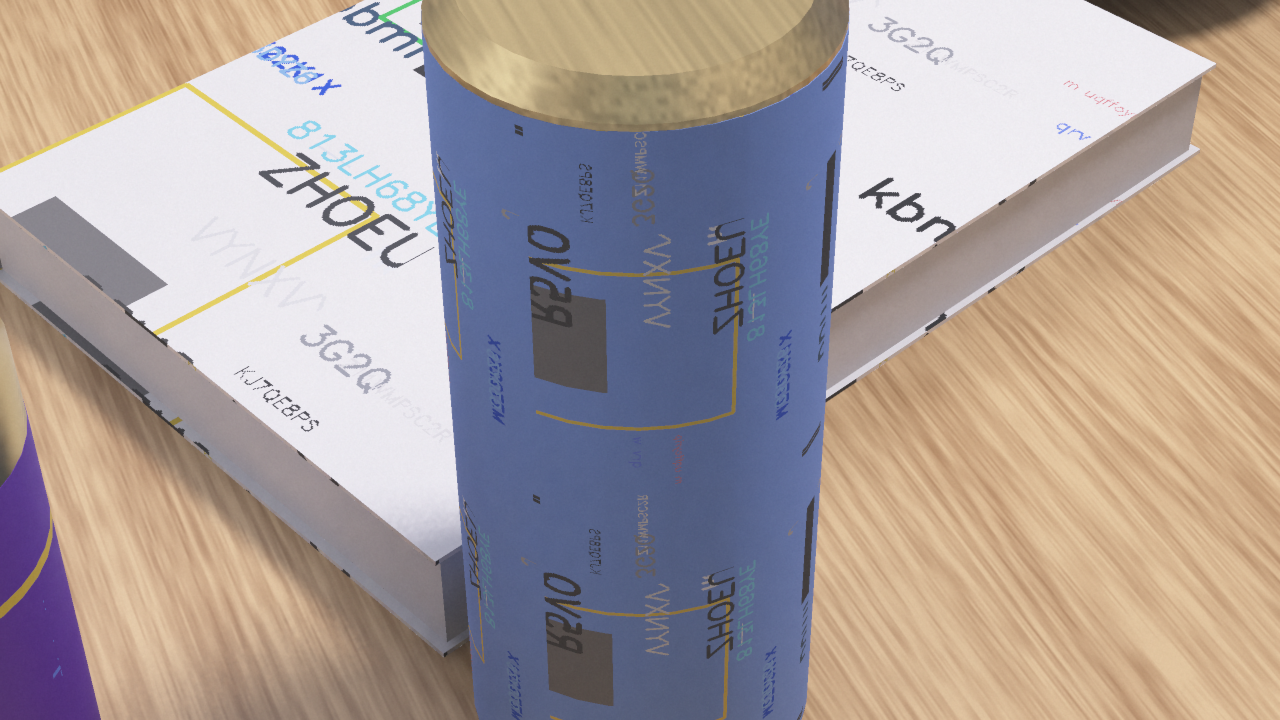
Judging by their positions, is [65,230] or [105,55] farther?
[105,55]

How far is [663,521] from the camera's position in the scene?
0.991 feet

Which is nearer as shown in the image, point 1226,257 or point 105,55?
point 1226,257

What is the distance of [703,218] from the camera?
27.1 centimetres

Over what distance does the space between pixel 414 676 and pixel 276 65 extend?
6.05 inches

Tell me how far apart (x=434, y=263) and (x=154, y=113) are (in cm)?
7.7

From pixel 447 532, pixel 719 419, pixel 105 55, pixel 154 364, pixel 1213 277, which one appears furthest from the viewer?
pixel 105 55

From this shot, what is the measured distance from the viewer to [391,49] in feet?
1.548

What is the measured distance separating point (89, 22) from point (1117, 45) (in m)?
0.232

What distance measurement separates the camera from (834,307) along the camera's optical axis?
1.333 ft

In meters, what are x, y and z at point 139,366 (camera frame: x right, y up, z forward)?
(-0.093, -0.001, 0.420)

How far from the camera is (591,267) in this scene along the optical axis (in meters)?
0.275

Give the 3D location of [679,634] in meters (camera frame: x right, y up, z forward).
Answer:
(0.006, -0.038, 0.317)

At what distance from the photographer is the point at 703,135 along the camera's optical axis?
0.863 ft

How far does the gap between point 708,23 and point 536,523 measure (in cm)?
7.6

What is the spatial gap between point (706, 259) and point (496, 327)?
0.031 meters

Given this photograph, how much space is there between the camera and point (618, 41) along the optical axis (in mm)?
267

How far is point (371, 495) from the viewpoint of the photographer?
370 mm

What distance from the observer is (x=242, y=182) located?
436mm

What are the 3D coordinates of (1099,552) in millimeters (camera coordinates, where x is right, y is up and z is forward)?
(79, -33, 390)

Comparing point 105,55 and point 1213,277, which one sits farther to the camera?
point 105,55

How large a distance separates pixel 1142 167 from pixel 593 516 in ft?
0.684

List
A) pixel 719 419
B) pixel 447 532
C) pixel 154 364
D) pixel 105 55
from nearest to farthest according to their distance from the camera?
pixel 719 419
pixel 447 532
pixel 154 364
pixel 105 55
